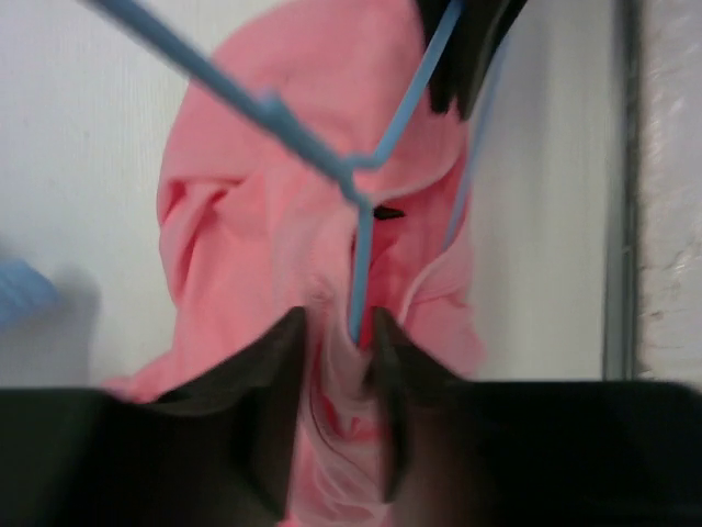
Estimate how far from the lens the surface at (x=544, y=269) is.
10.1 in.

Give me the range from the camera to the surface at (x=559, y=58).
9.8 in.

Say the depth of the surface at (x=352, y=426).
5.8 in.

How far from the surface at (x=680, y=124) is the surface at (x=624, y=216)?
2.3 in.

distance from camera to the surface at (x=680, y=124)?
9.5 in.

